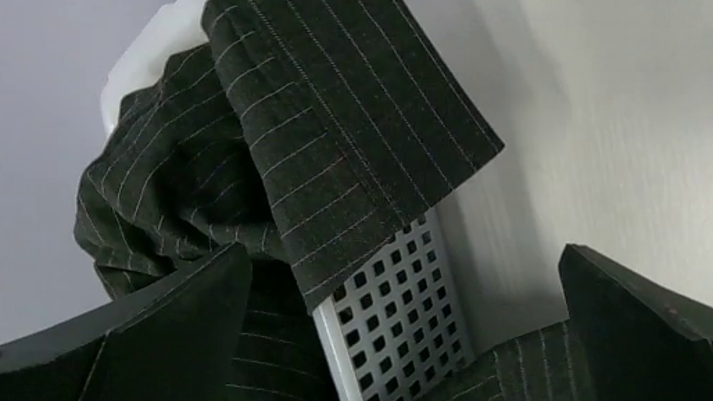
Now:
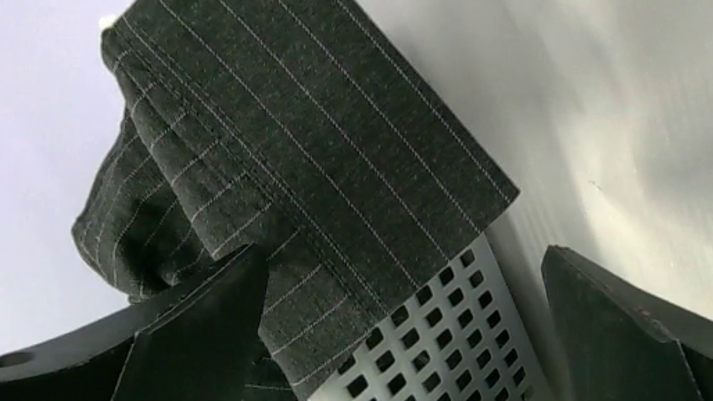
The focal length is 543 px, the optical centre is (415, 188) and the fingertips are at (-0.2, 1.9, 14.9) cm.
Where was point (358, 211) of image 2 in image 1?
[390, 148]
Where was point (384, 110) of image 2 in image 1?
[417, 80]
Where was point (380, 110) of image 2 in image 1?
[414, 79]
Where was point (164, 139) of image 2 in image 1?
[247, 75]
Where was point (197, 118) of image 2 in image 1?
[281, 62]
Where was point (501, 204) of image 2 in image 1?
[491, 152]
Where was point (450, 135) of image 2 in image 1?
[459, 103]
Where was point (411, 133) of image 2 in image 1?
[432, 98]
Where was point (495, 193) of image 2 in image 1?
[489, 145]
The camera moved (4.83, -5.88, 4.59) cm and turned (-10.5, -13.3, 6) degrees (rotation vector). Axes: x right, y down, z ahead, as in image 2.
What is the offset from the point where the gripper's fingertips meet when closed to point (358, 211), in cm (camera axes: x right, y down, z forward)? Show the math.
In image 1: (390, 148)
Lens distortion: small
Corrected for the turn = (390, 148) rotated by (10.5, 13.3, -6) degrees = (509, 40)
Shift in y = 40 - 211 = -171 px
Pixels from centre = 40 - 188 = -148 px
Depth = (focal length × move down - pixels from centre × move ahead) / shift = (543 × (-5.88) - (-148) × 4.59) / (-171) = (-3192.84 - (-679.32)) / (-171) = -2513.52 / (-171) = 14.7 cm
Right of the camera = (x - centre x) × depth / focal length = (358 - 415) × 14.7 / 543 = -1.5 cm
Down from the camera = (y - centre y) × depth / focal length = (211 - 188) × 14.7 / 543 = 0.6 cm
From the fingertips = (right, down, depth) - fingertips = (-1.5, 0.6, 14.7) - (-0.2, 1.9, 14.9) = (-1.3, -1.3, -0.2) cm
Between the fingers? maybe
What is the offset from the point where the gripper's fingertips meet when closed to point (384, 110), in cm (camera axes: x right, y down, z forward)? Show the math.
In image 1: (417, 80)
Lens distortion: small
Corrected for the turn = (417, 80) rotated by (10.5, 13.3, -6) degrees = (531, -40)
Shift in y = -40 - 110 = -150 px
Pixels from centre = -40 - 188 = -228 px
Depth = (focal length × move down - pixels from centre × move ahead) / shift = (543 × (-5.88) - (-228) × 4.59) / (-150) = (-3192.84 - (-1046.52)) / (-150) = -2146.32 / (-150) = 14.3 cm
Right of the camera = (x - centre x) × depth / focal length = (384 - 415) × 14.3 / 543 = -0.8 cm
Down from the camera = (y - centre y) × depth / focal length = (110 - 188) × 14.3 / 543 = -2.1 cm
From the fingertips = (right, down, depth) - fingertips = (-0.8, -2.1, 14.3) - (-0.2, 1.9, 14.9) = (-0.6, -4.0, -0.6) cm
Between the fingers? no
